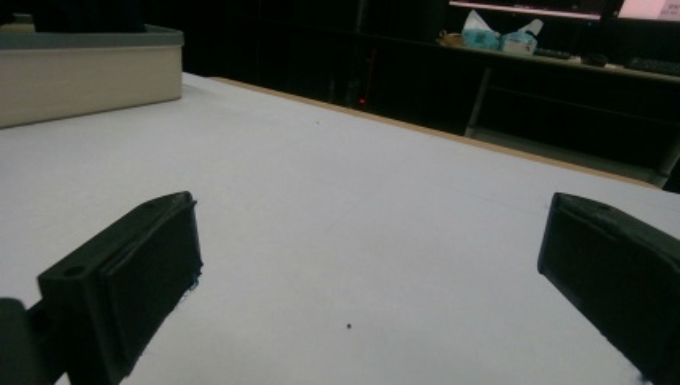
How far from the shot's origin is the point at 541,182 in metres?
0.371

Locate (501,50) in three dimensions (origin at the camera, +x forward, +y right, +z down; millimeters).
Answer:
(1203, 561, -492)

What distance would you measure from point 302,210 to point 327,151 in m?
0.131

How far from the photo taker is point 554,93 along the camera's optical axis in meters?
1.553

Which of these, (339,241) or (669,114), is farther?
(669,114)

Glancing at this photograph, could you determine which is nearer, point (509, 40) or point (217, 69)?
point (509, 40)

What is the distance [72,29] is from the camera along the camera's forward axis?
15.31 inches

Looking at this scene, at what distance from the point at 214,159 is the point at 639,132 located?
1.795 m

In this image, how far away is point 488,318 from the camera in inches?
7.45

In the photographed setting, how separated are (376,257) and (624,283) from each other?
0.163m

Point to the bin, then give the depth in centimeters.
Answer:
(89, 72), 38.6 centimeters

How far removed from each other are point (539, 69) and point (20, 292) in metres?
1.215

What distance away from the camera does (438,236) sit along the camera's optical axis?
0.255 metres

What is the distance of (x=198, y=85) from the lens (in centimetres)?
58.3

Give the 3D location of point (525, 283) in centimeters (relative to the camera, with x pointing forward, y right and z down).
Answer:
(21.9, 11.8, 5.7)

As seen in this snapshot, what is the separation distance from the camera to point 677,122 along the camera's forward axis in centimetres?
139.2

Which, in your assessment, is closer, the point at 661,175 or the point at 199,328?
the point at 199,328

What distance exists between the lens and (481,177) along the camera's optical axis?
36.4cm
